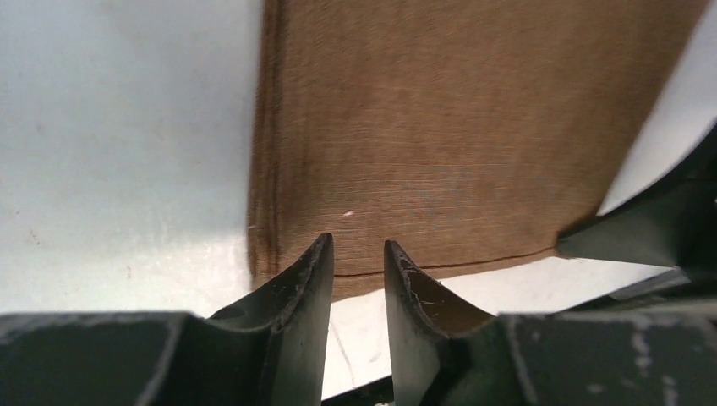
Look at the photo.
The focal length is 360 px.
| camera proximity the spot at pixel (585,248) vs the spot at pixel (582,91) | The spot at pixel (582,91). |
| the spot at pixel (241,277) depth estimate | 16.2 centimeters. |
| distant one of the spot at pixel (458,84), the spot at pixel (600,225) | The spot at pixel (600,225). |
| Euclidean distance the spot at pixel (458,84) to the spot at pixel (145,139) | 12.9 centimeters. |
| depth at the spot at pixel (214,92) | 12.4 centimeters. |
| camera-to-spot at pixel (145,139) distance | 12.1 centimeters. |
